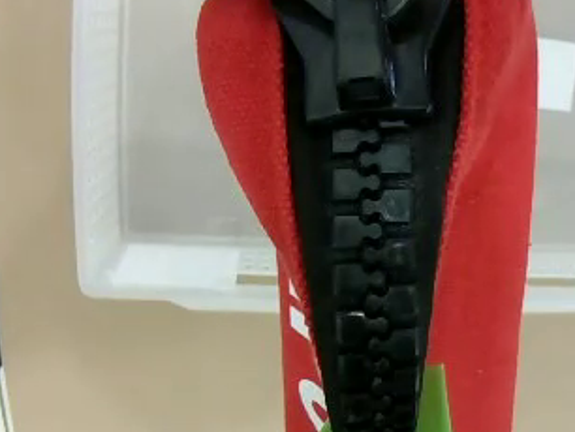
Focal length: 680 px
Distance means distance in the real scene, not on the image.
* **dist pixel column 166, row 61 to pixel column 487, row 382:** 354 mm.
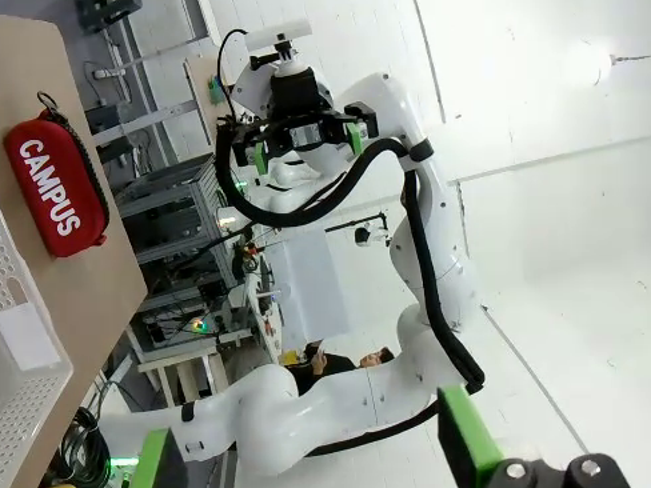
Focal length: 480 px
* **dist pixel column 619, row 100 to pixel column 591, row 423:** 2787 mm.
